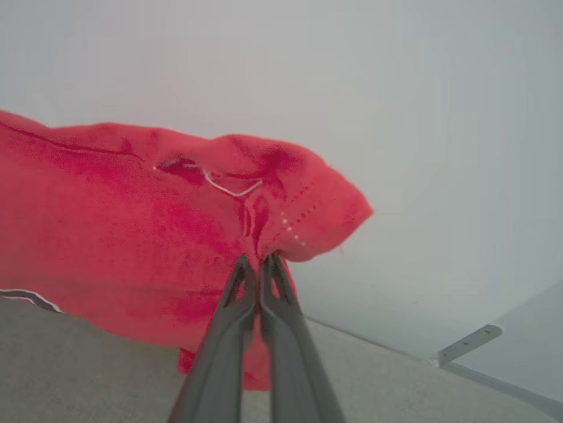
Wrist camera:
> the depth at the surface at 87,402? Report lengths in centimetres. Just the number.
17.4
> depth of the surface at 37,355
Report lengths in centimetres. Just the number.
18.8
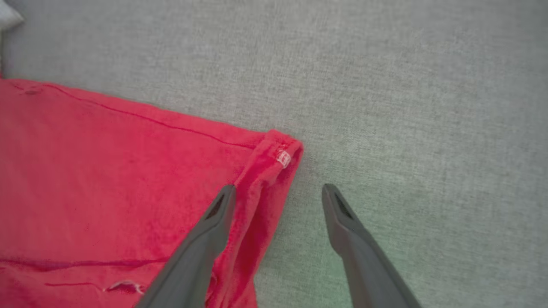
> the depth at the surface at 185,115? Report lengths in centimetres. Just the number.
13.7
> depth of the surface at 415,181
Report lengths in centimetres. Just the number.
12.0
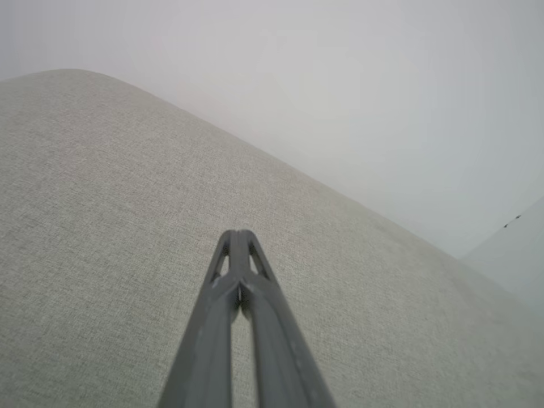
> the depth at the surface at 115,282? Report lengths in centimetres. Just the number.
17.7
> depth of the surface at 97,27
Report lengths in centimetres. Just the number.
53.1
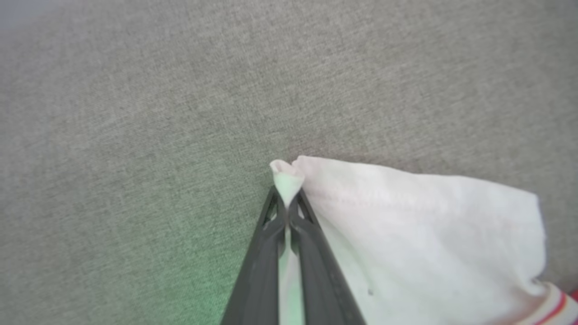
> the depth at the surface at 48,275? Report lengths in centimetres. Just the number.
9.7
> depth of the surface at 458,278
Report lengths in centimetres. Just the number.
9.8
